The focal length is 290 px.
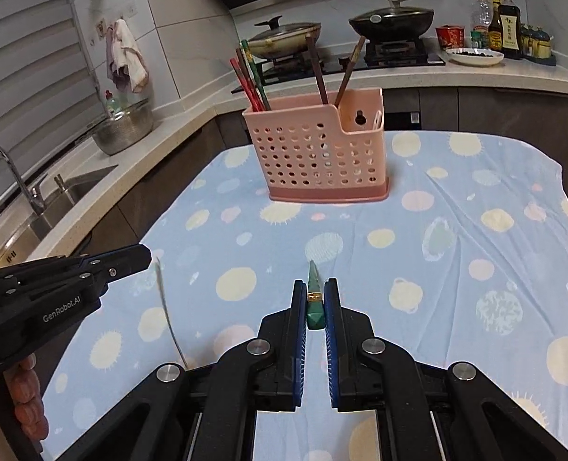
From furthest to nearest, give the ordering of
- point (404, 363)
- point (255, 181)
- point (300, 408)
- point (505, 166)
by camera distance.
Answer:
point (255, 181) > point (505, 166) > point (300, 408) > point (404, 363)

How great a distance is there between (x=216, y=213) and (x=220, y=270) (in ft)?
0.45

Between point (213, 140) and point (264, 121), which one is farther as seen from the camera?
point (213, 140)

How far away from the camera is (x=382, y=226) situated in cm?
35.2

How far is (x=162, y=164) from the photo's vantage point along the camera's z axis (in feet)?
2.52

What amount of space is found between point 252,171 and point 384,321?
0.39 meters

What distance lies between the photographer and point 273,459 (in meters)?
0.18

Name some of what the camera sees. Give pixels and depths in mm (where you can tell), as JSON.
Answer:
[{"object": "green chopstick", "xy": [315, 302], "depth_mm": 122}, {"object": "sink", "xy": [64, 188]}]

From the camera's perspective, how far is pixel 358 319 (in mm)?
93

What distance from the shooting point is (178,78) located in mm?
947

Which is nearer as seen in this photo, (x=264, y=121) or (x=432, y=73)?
(x=264, y=121)

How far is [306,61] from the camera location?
3.421ft

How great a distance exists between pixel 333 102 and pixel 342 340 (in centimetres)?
36.4

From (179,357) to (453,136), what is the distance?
21.22 inches

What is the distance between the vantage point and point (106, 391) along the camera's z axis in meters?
0.26

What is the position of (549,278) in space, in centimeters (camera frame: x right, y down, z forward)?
(28.0, 5.6, 21.2)

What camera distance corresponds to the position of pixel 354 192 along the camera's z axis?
398 mm

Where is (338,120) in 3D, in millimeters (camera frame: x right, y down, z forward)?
(64, -133, 331)
